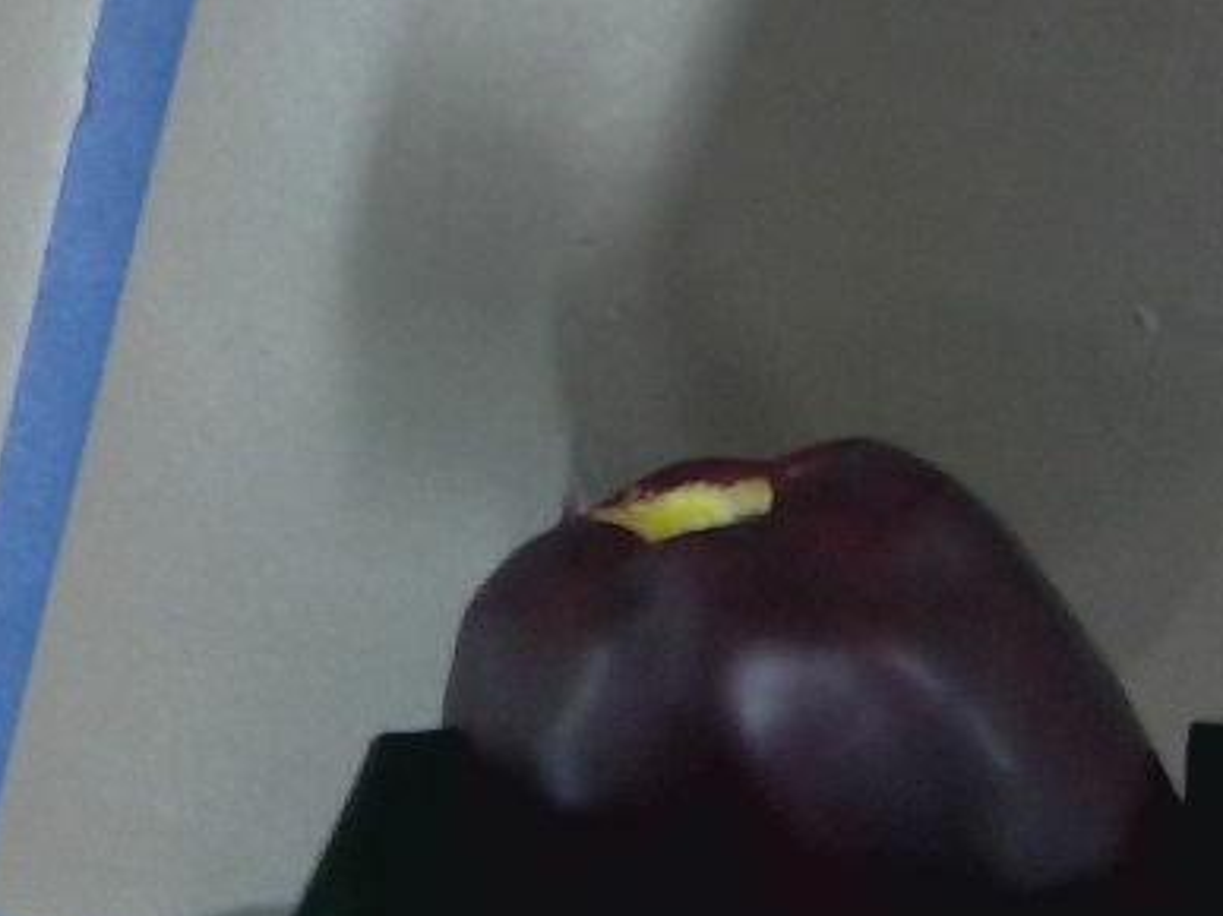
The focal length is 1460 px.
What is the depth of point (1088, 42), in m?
0.174
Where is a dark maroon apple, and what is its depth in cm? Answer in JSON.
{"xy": [810, 753], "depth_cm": 13.0}
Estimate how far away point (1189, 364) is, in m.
0.190
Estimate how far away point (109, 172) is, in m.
0.184
